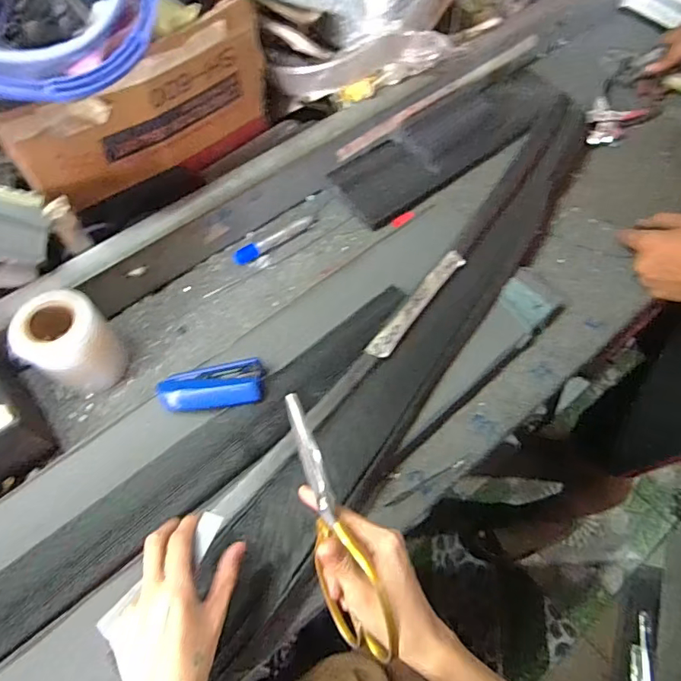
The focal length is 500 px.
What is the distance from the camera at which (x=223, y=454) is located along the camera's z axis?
0.522m

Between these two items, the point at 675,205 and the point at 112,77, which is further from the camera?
the point at 675,205

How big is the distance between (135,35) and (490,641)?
152.9cm

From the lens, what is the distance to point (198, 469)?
51.8cm

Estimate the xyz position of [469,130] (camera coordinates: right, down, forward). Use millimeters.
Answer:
(196, -322, 750)

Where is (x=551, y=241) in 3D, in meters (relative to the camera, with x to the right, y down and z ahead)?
(0.293, -0.139, 0.688)

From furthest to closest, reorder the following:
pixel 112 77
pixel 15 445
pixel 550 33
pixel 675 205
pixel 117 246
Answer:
1. pixel 550 33
2. pixel 675 205
3. pixel 117 246
4. pixel 15 445
5. pixel 112 77

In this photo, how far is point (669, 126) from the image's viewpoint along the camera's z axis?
30.89 inches

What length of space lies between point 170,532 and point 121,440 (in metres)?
0.184

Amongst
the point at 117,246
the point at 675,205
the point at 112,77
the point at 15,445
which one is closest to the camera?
the point at 112,77

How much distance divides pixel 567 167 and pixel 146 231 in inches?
23.35

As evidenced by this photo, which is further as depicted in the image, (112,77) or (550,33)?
(550,33)

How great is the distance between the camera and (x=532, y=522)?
1.449 metres

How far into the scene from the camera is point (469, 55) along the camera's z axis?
75.7 centimetres

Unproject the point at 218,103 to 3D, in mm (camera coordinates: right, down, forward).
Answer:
(-159, -309, 635)

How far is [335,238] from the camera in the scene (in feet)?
2.274

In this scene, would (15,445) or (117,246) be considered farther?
(117,246)

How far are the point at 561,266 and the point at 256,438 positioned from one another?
462 mm

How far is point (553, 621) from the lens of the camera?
4.478 feet

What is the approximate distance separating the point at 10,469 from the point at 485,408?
0.519 m

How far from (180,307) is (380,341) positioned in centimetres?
27.5

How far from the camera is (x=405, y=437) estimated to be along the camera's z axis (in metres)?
0.528

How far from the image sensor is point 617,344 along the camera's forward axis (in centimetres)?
140.2
